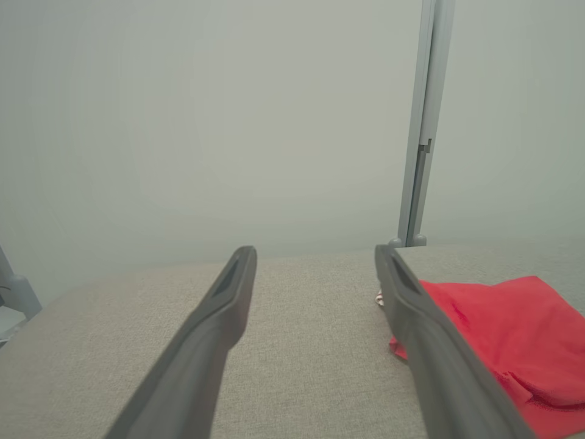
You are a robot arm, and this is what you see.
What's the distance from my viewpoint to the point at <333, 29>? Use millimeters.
I'd say 617 mm.
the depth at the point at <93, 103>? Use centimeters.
Roughly 63.4 cm from the viewpoint.
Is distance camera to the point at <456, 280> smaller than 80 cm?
Yes.
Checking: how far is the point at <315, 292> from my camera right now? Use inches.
Somewhere near 15.4 in.
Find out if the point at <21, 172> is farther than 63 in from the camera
No.
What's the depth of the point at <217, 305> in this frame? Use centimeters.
7.7 cm.
